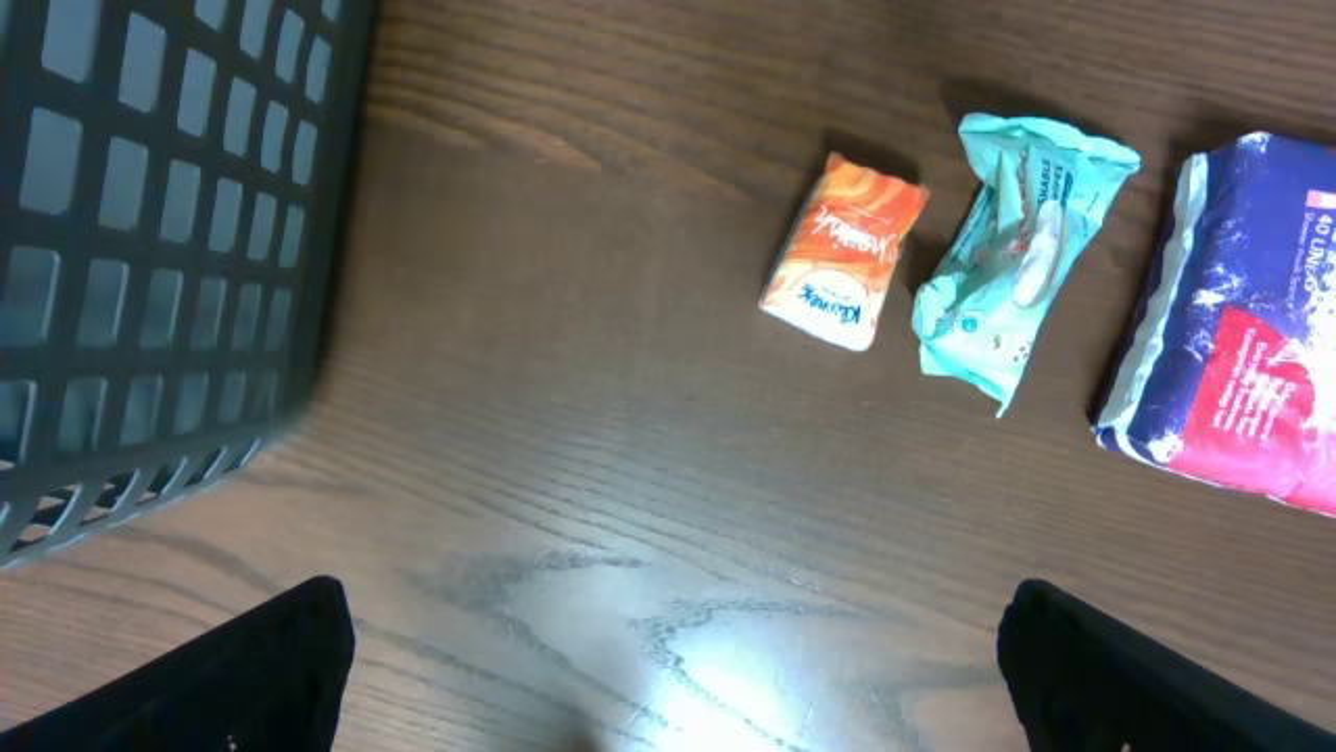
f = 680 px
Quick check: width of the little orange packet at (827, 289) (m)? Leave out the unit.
0.045
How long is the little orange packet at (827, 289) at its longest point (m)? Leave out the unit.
0.073
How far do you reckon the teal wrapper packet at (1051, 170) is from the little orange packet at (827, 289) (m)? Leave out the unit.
0.100
